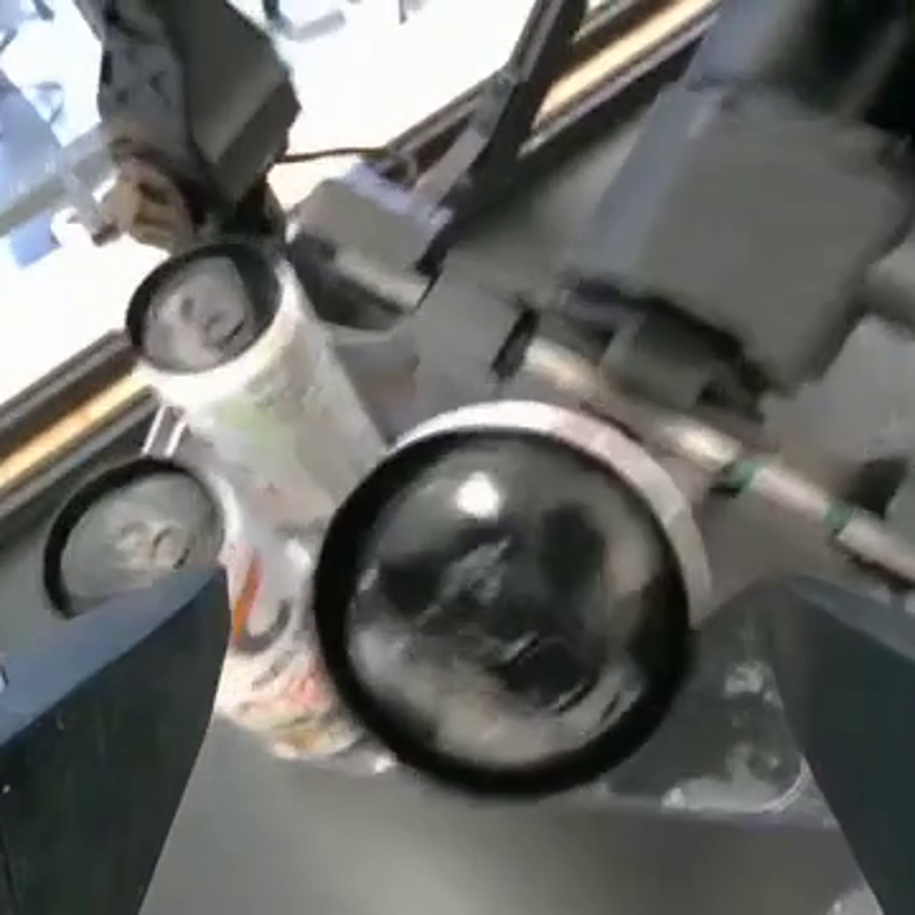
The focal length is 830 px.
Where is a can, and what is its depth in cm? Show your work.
Pixel: (227, 331)
Endpoints: (196, 435), (325, 323)
Size in the image = √((325 − 196)² + (435 − 323)²) = 171 px
Real size ≈ 5.6 cm
Distance from the camera = focal length × real size / size in the image = 830 × 5.6 / 171 = 27.2 cm
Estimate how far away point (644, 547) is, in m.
0.113
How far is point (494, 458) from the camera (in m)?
0.118
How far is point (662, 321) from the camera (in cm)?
16.6
